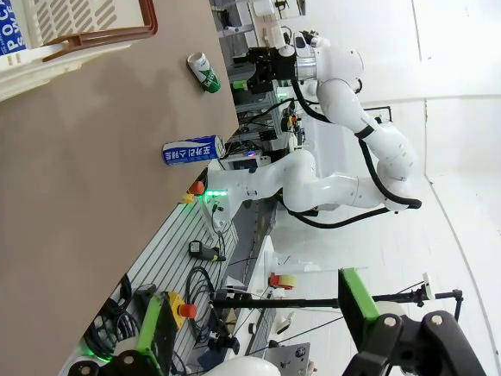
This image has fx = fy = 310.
To pick up the blue can @ (203, 148), how wide is it across? 4.9 centimeters.
Estimate how far from the lens the blue can @ (203, 148) is. 65.9 centimeters.
